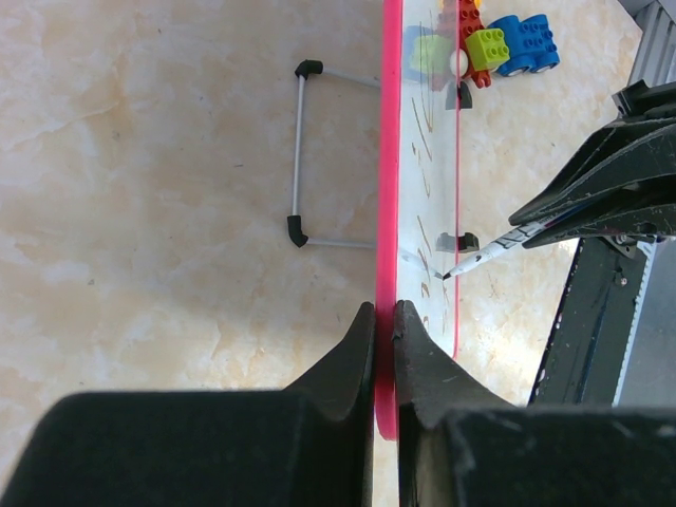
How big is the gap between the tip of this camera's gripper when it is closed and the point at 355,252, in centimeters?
24.4

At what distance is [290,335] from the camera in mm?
361

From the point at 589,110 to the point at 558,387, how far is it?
0.346 meters

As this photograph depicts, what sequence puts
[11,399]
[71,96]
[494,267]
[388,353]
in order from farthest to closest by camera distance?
[494,267]
[71,96]
[11,399]
[388,353]

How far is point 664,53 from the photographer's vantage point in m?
0.631

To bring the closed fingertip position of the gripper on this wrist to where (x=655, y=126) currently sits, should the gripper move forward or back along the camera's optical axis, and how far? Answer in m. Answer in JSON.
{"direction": "forward", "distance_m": 0.050}

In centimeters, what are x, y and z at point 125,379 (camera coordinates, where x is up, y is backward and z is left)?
(-8.3, -31.4, 13.8)

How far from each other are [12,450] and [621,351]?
578mm

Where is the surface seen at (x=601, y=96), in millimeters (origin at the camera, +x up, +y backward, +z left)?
(206, -560, -345)

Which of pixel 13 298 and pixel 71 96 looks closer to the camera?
pixel 13 298

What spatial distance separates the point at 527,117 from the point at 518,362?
27.3 cm

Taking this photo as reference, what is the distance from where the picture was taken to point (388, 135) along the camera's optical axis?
146mm

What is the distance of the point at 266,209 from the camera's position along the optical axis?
14.34 inches

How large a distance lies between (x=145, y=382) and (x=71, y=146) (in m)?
0.163

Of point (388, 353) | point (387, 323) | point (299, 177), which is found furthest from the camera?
point (299, 177)

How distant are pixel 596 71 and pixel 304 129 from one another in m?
0.427

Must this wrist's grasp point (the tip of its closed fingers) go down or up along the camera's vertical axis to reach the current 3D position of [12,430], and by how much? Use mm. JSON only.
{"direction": "down", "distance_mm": 85}

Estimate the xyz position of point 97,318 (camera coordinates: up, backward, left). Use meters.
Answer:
(-0.042, -0.312, 0.154)

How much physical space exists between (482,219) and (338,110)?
0.180m

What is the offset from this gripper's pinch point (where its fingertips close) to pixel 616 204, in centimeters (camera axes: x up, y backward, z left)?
(4.5, -7.9, -13.1)

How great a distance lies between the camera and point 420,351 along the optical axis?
0.098 metres

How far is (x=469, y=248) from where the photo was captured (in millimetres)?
410

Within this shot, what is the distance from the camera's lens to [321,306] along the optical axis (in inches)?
14.70

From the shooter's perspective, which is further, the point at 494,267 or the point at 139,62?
the point at 494,267

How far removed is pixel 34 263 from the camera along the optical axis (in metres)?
0.303

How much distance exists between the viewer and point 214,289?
0.342m

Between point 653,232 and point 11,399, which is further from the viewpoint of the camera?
point 11,399
